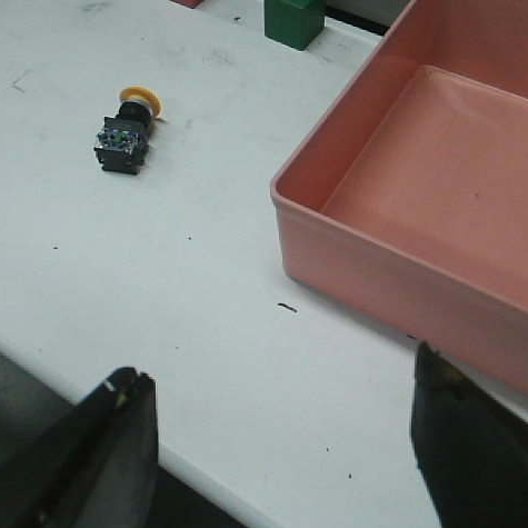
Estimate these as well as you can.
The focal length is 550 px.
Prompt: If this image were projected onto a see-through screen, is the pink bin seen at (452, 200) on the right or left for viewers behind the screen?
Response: left

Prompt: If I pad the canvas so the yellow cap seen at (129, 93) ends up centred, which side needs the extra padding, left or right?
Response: left

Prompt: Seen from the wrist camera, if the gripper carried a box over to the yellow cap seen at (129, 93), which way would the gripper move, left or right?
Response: left

